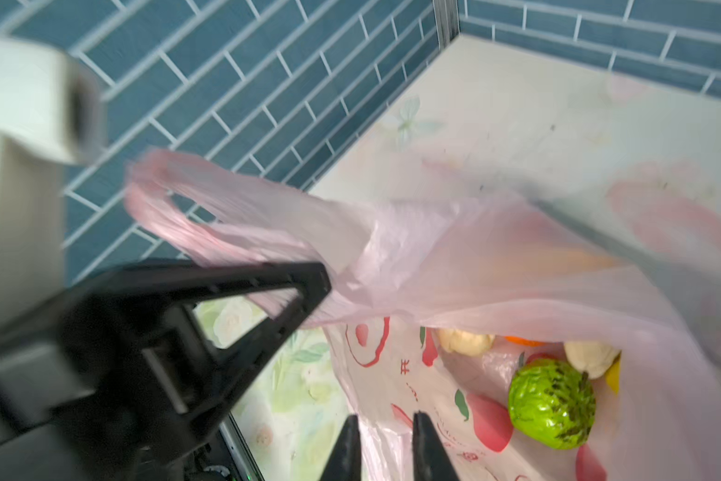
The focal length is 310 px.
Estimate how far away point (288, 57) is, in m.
0.477
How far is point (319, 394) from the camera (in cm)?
39.4
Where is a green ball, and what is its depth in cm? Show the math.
Location: (552, 407)
Edges: (535, 438), (571, 366)
Span in pixels = sqrt((571 - 535)^2 + (438 - 366)^2) = 80 px
Physical span ≈ 6.8 cm
Distance from the camera = focal length * physical span / span in pixels = 310 * 6.8 / 80 = 26.4 cm
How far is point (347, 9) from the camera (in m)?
0.500
